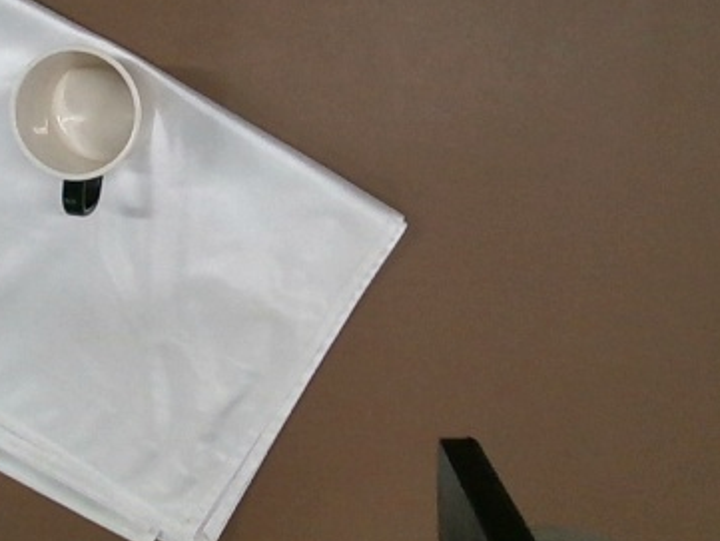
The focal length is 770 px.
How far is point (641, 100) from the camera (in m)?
0.613
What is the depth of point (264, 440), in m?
0.642
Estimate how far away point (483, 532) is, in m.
0.116
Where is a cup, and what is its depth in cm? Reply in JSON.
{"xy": [74, 106], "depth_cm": 62.6}
